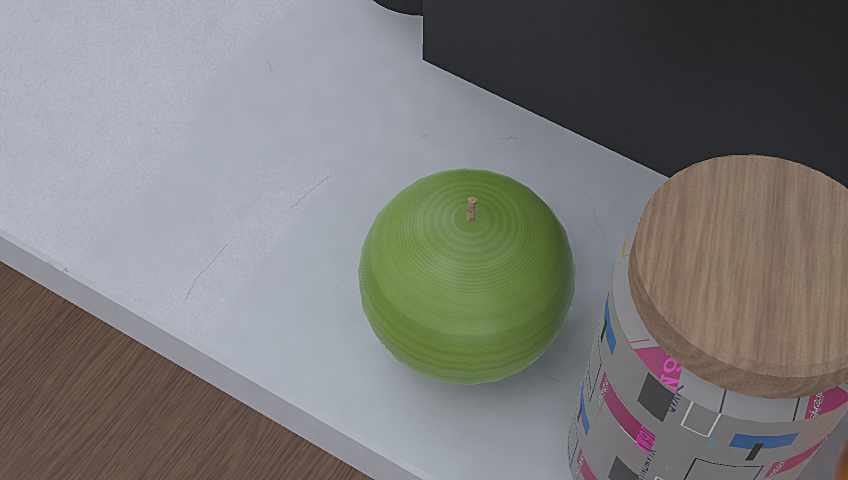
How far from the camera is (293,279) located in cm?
40.9

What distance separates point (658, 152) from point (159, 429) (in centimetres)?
103.8

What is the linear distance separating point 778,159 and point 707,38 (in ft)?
0.344

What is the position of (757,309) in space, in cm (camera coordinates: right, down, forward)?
(7.7, 1.6, 25.6)

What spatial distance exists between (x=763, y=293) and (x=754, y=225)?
19 mm

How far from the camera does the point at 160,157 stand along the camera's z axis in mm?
440

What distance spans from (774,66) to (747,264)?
128 millimetres

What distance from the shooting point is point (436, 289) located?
0.337 m

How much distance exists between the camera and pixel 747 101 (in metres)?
0.384

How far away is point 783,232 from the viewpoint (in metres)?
0.268

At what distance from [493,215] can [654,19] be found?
0.097 metres

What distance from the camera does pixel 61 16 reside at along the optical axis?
1.586ft

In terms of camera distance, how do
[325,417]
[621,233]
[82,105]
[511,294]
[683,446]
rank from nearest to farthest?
[683,446] → [511,294] → [325,417] → [621,233] → [82,105]

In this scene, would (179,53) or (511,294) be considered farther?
(179,53)

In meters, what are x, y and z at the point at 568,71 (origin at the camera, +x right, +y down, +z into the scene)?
(0.056, -0.065, 0.424)

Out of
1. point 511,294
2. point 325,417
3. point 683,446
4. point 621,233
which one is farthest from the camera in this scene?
point 621,233

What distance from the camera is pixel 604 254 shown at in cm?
41.6

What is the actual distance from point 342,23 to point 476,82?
0.068 m

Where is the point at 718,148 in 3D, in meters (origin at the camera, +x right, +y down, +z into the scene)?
(0.109, -0.034, 0.409)

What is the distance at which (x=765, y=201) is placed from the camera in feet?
0.895

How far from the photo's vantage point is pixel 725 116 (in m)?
0.395

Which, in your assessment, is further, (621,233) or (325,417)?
(621,233)

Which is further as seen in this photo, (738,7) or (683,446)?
(738,7)
